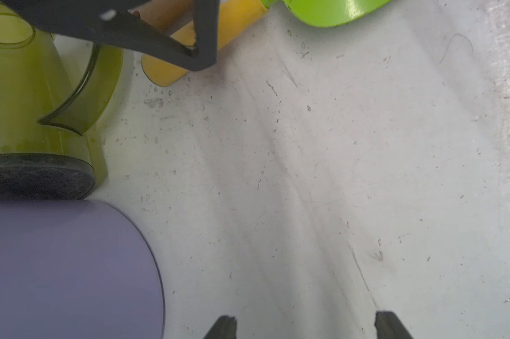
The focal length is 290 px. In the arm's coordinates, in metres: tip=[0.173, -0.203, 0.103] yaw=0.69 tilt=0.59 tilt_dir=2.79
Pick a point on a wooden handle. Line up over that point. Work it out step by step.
Wooden handle: at (243, 9)
Spot straight below the gripper: (339, 252)
Error right in the image ~ -0.052 m
Error up in the image ~ 0.140 m
Image right, in the arm's axes = (cos(yaw), sin(yaw)) = (cos(0.69), sin(0.69)) = (0.771, 0.637)
Image up, in the arm's axes = (-sin(yaw), cos(yaw)) = (-0.637, 0.771)
Move = error right * image right + error up * image up = -0.052 * (0.771, 0.637) + 0.140 * (-0.637, 0.771) = (-0.129, 0.075) m
New position = tip + move = (0.173, -0.203) + (-0.129, 0.075) = (0.044, -0.128) m
Length of the move = sqrt((-0.129)**2 + 0.075**2) = 0.149 m
Already lined up (within 0.02 m)? 0.149 >= 0.02, so no
